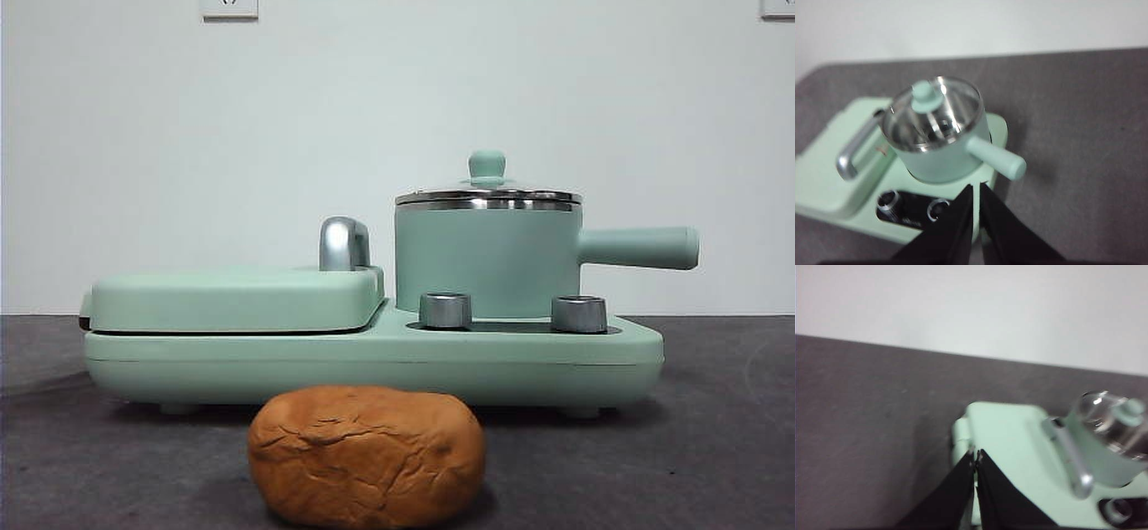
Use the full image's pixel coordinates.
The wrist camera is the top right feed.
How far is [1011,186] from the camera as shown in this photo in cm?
43.1

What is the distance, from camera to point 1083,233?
0.353 metres

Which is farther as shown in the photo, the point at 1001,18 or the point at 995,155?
the point at 1001,18

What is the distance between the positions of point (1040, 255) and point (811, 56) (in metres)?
1.182

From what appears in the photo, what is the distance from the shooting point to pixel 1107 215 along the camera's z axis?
0.363 metres

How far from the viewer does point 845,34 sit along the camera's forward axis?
2.852 ft

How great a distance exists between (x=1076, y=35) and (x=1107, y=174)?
40.4 cm

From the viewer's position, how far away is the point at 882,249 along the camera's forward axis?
40.2cm

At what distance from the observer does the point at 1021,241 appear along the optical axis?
0.073 m

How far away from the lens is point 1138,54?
0.610 m

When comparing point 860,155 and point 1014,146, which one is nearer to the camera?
point 860,155

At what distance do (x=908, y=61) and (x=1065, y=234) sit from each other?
2.413 feet

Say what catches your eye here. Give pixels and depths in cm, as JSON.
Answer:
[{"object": "small knob", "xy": [924, 95], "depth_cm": 35.2}]

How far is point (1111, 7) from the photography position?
57.9cm

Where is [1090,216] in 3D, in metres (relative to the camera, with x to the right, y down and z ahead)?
(0.173, 0.123, 0.368)

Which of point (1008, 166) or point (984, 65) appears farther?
point (984, 65)

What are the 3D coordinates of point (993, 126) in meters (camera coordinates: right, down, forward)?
(0.040, -0.012, 0.461)

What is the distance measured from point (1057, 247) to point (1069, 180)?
0.112m
